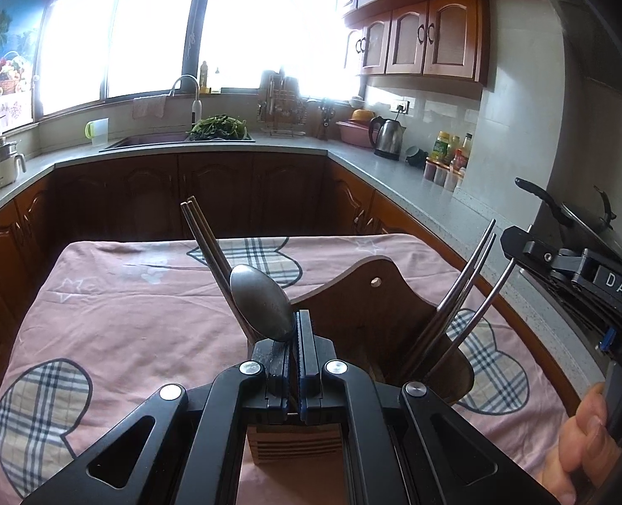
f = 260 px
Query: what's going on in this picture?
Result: a black gripper is at a spoon over a table with a pink cloth and a brown wooden holder of utensils, in a kitchen with wooden cabinets and bright windows.
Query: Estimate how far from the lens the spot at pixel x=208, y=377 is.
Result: 9.2 inches
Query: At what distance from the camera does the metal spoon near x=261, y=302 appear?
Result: 3.4 inches
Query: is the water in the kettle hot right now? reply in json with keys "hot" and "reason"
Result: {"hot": null, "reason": "can't tell the temperature of what's in the kettle from a photo"}
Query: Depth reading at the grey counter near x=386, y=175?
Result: 36.7 inches
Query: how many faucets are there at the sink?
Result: there's one faucet at the sink.
